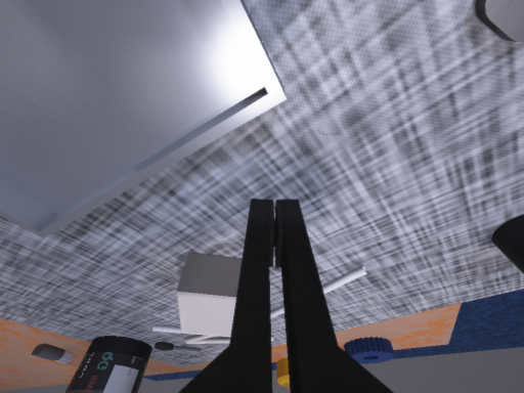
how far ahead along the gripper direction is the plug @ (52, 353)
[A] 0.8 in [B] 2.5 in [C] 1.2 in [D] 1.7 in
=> [C]
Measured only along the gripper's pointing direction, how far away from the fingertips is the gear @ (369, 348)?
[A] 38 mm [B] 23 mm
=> [B]
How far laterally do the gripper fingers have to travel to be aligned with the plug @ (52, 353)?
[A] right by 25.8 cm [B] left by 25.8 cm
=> [B]
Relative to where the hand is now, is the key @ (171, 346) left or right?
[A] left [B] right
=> [A]
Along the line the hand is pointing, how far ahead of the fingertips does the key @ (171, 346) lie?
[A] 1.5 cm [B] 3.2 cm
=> [B]
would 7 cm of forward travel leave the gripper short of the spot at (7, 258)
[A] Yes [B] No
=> [B]
